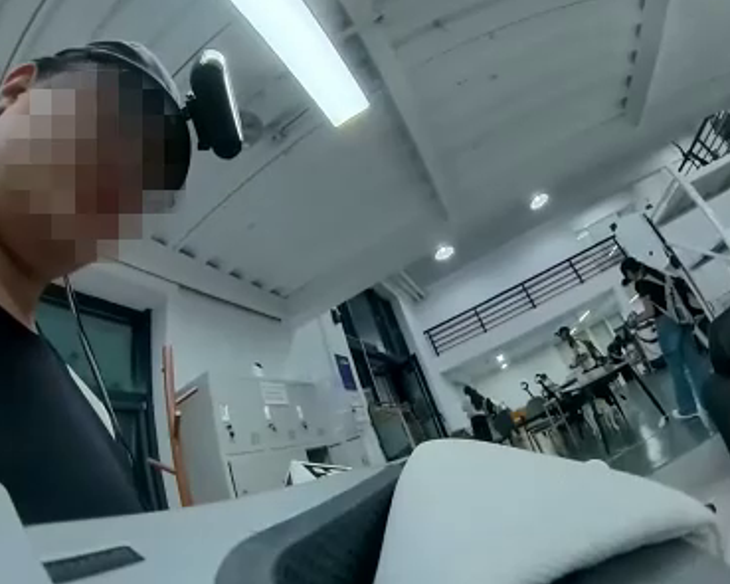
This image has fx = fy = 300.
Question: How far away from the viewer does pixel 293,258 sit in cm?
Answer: It's about 261 centimetres away.

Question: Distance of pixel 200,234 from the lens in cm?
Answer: It's about 205 centimetres away.

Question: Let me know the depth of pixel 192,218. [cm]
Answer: Looks like 192 centimetres.

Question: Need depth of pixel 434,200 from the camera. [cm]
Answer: That's 251 centimetres.

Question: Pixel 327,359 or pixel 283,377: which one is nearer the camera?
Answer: The nearer one is pixel 283,377.

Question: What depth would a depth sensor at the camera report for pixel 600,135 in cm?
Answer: The depth is 245 centimetres.

